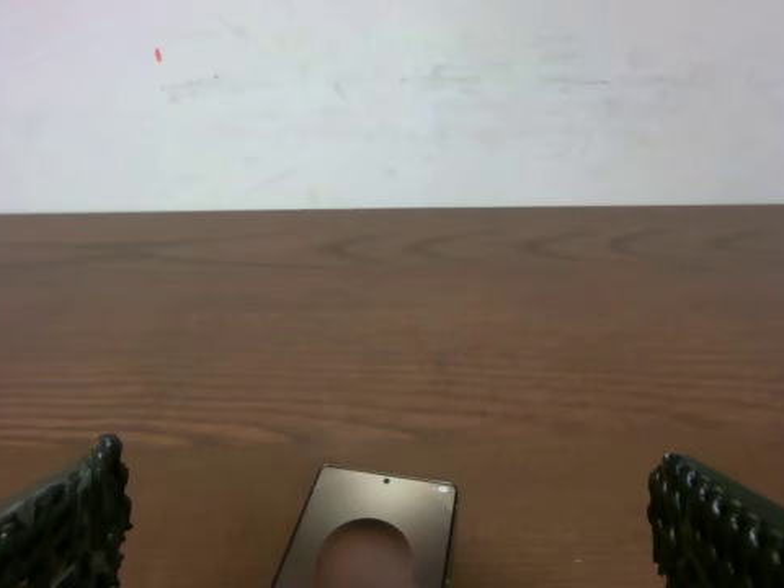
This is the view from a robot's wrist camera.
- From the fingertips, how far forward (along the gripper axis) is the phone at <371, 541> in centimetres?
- 10.3 centimetres.
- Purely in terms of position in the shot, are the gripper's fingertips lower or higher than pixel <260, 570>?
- Higher.
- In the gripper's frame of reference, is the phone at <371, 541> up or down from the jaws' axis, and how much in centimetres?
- Down: 14.3 centimetres.
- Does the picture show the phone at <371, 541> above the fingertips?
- No.
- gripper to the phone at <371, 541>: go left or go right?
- Left.
